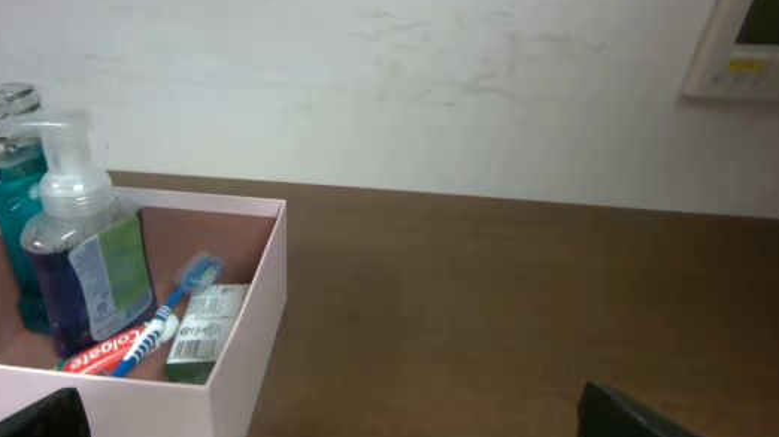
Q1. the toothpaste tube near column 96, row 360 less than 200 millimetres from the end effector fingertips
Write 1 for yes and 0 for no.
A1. 0

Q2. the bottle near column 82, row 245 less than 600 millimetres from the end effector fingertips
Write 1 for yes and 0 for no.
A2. 1

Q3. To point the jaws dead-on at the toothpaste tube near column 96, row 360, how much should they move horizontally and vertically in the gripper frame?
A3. 149 millimetres to the left, 136 millimetres down

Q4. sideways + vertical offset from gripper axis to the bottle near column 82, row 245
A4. 149 millimetres to the left, 59 millimetres down

